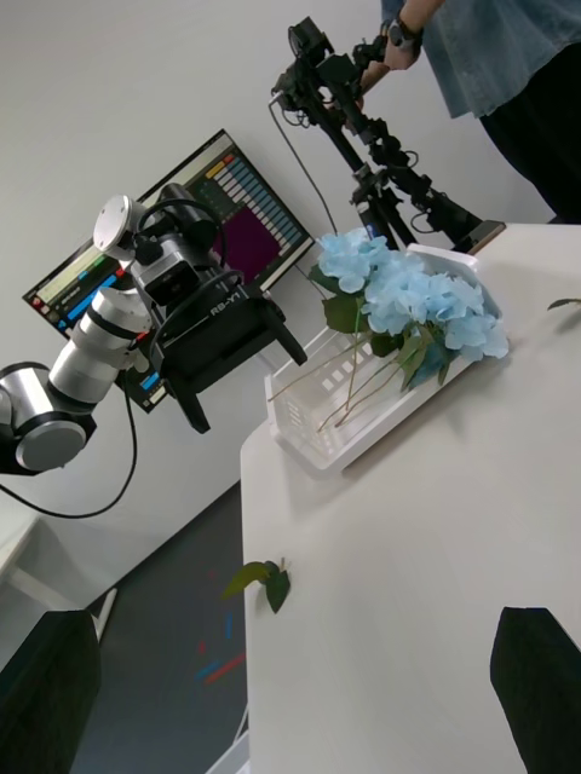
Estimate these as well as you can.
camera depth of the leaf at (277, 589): 60.4cm
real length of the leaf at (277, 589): 4.4cm
